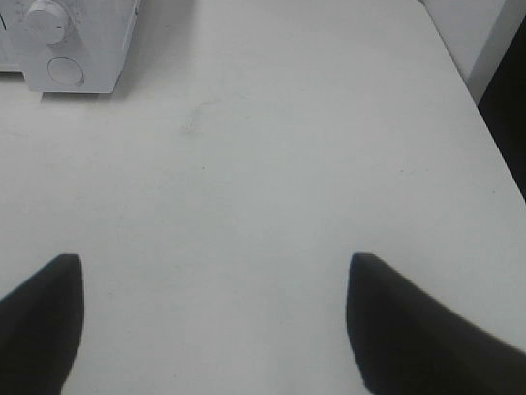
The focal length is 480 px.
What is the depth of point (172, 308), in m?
0.382
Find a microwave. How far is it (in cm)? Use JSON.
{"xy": [46, 14], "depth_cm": 44.1}
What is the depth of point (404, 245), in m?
0.420
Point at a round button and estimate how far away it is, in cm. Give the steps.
Location: (64, 70)
Edges: (48, 71), (81, 71)
Span in pixels = 81 − 48 = 33 px
True span ≈ 3.4 cm
Depth = focal length × true span ÷ span in pixels = 480 × 3.4 ÷ 33 = 49.5 cm
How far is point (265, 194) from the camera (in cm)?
45.6
